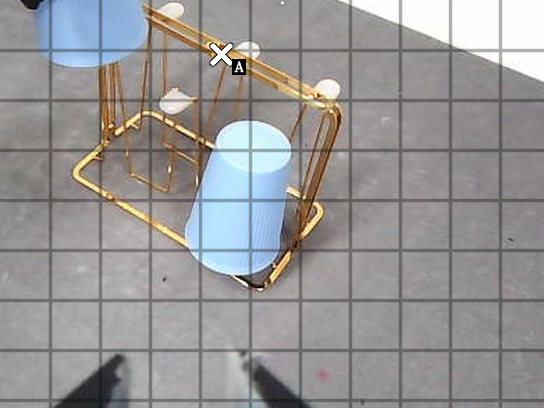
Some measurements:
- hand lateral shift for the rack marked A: Right 2.5 cm.
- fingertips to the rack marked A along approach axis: 38.3 cm.
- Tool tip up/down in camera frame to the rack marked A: Up.
